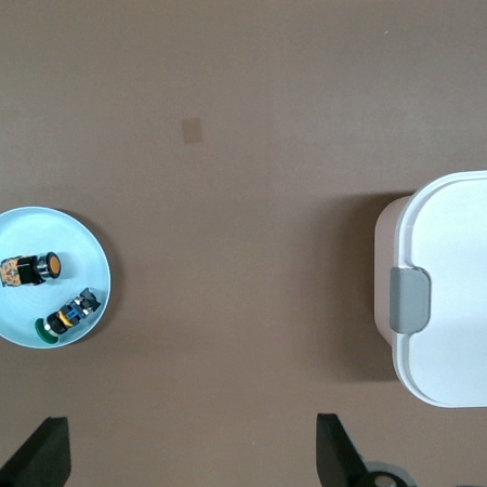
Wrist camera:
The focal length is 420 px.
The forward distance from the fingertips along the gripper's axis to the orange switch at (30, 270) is 0.357 metres.
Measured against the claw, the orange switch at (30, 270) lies left.
